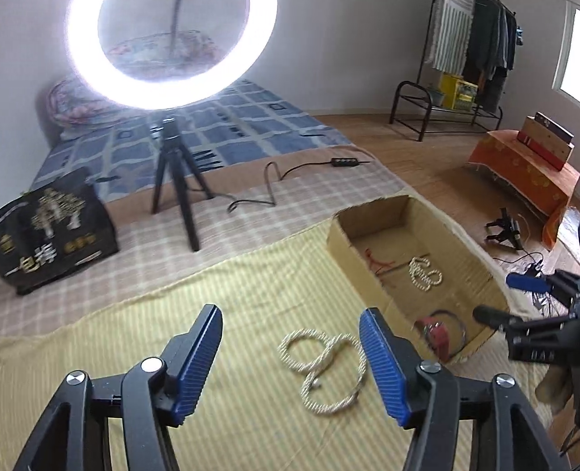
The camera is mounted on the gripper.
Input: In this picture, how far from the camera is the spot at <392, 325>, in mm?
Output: Roughly 299 mm from the viewpoint.
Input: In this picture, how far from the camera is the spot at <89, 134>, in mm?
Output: Roughly 797 mm from the viewpoint.
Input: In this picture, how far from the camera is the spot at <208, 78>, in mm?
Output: Roughly 305 mm from the viewpoint.
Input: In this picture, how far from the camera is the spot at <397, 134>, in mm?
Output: Roughly 1737 mm from the viewpoint.
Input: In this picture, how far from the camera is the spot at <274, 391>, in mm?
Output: Roughly 262 mm from the viewpoint.
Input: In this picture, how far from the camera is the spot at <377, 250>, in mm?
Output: Roughly 417 mm from the viewpoint.
